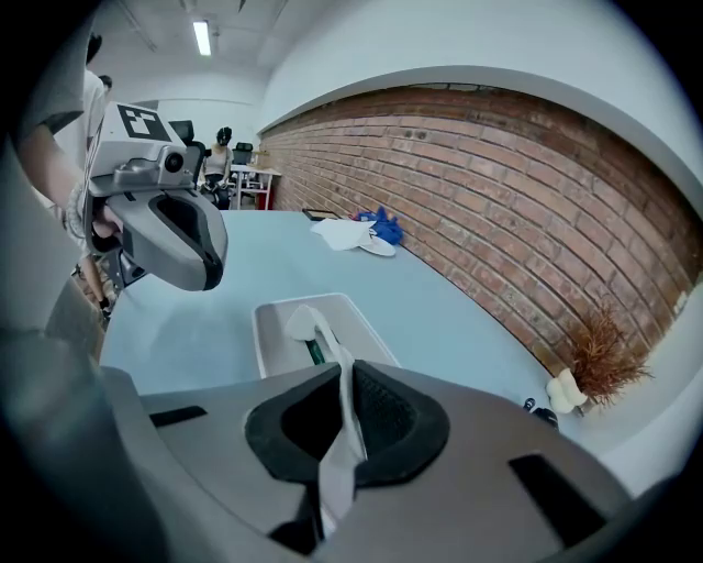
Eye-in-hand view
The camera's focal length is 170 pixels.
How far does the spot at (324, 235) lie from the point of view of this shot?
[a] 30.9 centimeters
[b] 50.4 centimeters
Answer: [b]
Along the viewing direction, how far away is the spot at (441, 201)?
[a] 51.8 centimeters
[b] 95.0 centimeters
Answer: [a]
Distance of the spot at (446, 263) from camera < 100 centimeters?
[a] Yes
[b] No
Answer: [a]
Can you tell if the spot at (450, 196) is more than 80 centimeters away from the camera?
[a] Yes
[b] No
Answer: [b]
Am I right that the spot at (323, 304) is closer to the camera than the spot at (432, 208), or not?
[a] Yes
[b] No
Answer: [a]
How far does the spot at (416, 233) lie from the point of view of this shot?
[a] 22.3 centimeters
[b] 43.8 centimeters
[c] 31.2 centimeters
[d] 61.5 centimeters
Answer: [d]
